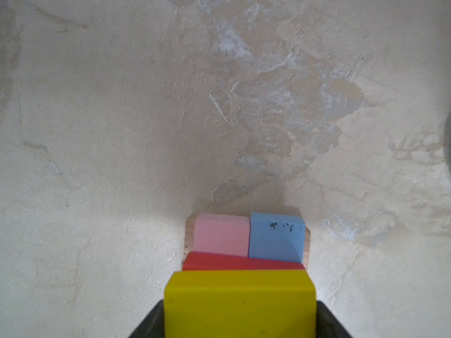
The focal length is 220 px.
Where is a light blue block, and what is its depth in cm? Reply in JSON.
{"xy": [277, 237], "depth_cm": 11.6}
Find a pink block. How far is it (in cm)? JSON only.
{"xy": [222, 234], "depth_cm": 11.7}
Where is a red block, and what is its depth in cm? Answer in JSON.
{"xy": [241, 265], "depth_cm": 10.8}
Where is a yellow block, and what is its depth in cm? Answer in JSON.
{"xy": [239, 315], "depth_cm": 8.6}
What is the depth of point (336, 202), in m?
0.145
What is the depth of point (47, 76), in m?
0.146
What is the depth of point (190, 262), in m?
0.105
